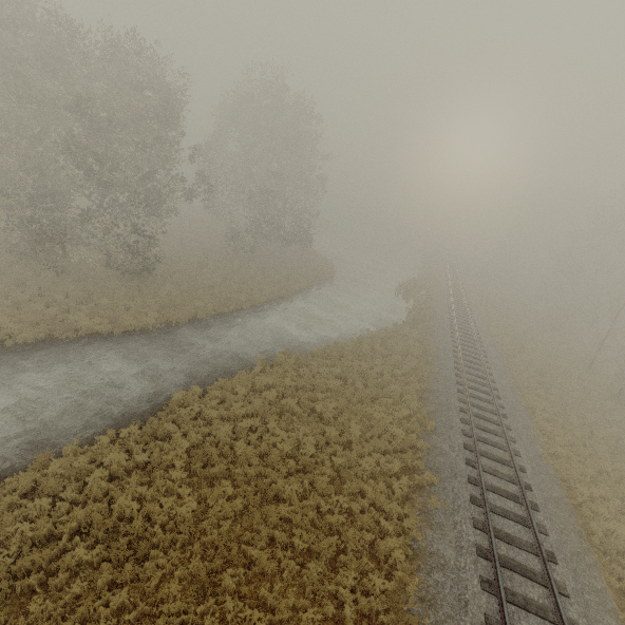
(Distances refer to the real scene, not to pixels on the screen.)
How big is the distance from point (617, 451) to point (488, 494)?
36.5 ft

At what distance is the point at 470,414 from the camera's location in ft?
55.1

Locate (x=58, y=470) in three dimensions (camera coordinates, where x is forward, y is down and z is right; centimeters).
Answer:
(991, 471, -757)

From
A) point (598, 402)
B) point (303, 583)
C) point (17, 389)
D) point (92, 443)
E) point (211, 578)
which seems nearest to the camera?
point (211, 578)

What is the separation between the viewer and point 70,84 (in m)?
19.9

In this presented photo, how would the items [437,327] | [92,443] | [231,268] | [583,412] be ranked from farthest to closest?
[231,268] > [437,327] > [583,412] > [92,443]

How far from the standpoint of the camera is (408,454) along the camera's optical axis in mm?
13540

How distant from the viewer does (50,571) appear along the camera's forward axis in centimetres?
792

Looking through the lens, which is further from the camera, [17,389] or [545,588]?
[17,389]

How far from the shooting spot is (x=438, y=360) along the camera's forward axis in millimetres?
22791

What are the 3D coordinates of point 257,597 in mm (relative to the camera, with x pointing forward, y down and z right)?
(8404, 7177, -1401)

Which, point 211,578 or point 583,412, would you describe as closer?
point 211,578

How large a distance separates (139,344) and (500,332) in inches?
1196

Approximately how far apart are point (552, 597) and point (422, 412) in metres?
8.33

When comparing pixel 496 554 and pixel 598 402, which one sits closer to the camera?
pixel 496 554

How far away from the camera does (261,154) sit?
32483 millimetres

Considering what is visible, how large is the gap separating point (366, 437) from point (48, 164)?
24.0 m

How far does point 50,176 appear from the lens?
2126cm

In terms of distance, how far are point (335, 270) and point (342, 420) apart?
29.0 meters
